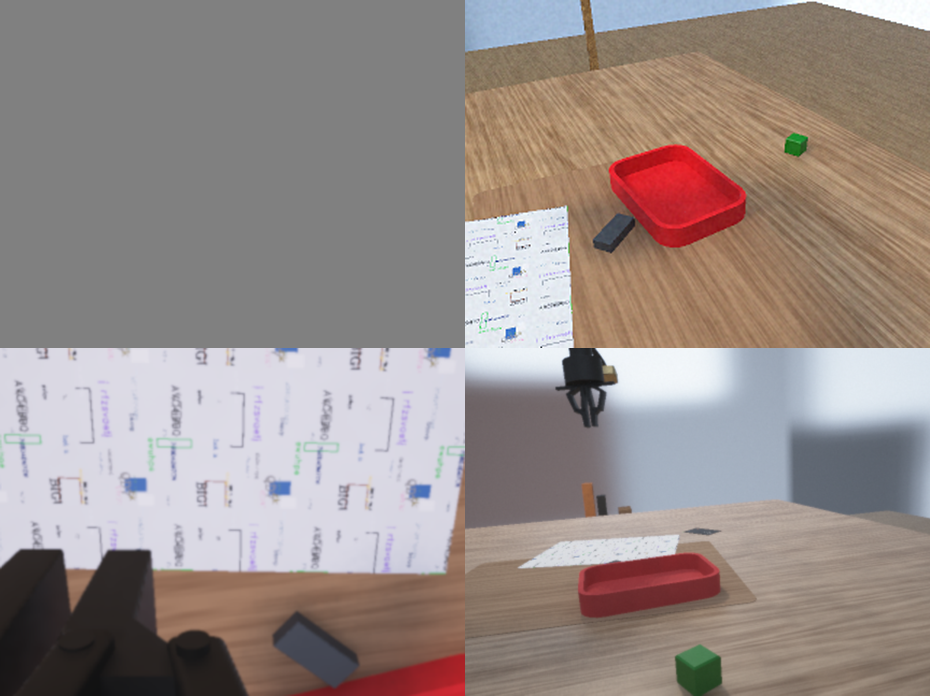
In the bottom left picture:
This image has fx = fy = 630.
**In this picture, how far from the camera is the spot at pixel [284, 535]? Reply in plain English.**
About 40.7 cm.

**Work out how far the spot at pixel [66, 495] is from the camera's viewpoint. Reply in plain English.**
It's roughly 39.8 cm from the lens.

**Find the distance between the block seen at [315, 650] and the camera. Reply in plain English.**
The depth is 42.6 cm.

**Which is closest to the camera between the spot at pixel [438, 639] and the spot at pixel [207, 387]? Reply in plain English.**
The spot at pixel [207, 387] is nearer the lens.

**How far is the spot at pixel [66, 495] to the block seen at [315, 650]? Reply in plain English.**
Best guess: 19.2 cm.

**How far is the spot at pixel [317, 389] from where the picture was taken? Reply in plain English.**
36.6 cm from the camera.

